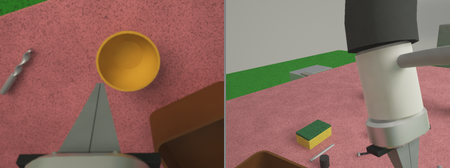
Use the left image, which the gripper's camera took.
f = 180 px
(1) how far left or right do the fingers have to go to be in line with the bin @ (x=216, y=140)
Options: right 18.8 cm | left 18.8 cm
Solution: right 18.8 cm
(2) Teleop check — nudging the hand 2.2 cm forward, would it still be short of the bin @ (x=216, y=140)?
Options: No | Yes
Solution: Yes
